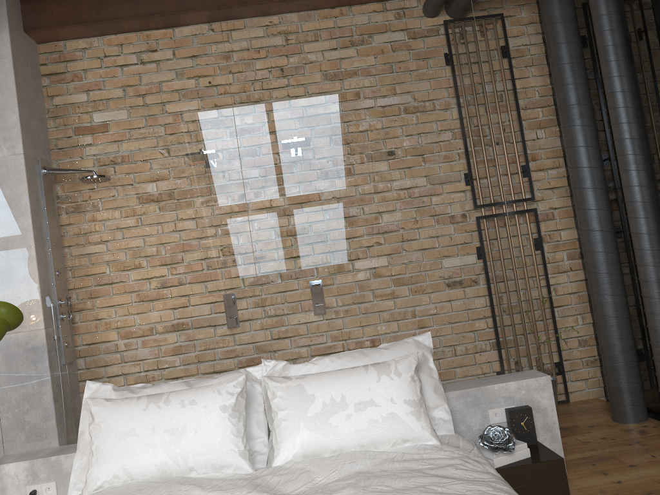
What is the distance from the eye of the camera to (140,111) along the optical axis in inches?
122

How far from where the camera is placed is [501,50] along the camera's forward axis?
422 centimetres

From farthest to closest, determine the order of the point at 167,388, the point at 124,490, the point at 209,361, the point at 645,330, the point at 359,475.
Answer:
the point at 645,330, the point at 209,361, the point at 167,388, the point at 124,490, the point at 359,475

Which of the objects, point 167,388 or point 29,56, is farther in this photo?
point 29,56

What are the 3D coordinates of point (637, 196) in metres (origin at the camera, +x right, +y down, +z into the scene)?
(1.65, -0.27, 3.08)

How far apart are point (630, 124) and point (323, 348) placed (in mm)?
2049

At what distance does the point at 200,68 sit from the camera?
3123mm

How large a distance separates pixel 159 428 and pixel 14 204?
1508mm

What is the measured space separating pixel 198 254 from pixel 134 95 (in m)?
0.93

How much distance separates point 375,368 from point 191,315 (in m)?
1.06

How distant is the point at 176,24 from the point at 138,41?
227 millimetres

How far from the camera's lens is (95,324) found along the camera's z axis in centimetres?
301

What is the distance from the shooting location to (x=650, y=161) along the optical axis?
3.27 m

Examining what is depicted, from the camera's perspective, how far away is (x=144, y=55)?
123 inches

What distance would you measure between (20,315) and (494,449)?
237 centimetres

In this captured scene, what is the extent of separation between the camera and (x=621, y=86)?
3102 mm

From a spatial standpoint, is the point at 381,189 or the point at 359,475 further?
the point at 381,189

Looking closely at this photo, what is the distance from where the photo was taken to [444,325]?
3.09 metres

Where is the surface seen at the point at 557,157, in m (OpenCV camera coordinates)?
(1.70, -0.67, 4.28)

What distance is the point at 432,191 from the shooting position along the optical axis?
124 inches

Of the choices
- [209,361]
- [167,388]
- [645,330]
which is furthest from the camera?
[645,330]

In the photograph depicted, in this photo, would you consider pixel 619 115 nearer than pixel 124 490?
No

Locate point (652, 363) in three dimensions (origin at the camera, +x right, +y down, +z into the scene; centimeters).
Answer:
(199, 72, 353)
